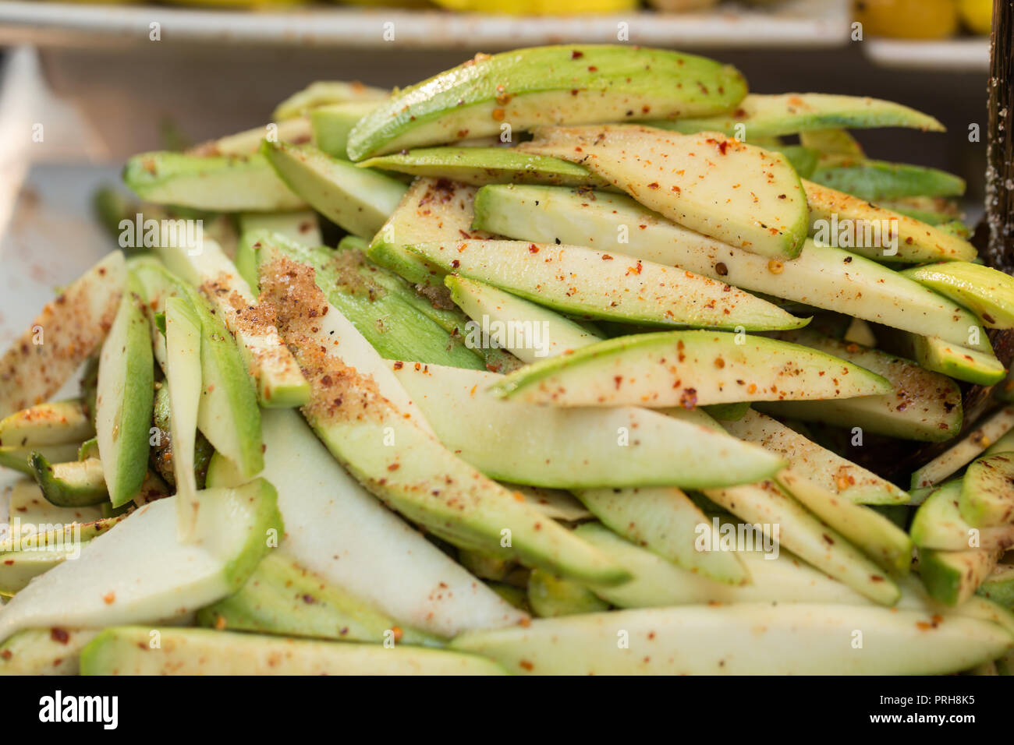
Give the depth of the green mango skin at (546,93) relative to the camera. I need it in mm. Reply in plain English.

The z-distance from the camera to the green mango skin at (546,93) is 239 millimetres.

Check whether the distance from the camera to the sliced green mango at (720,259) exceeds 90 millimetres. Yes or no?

yes

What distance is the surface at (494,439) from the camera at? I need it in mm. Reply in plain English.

The range from the camera to the surface at (494,439) is 202 millimetres.

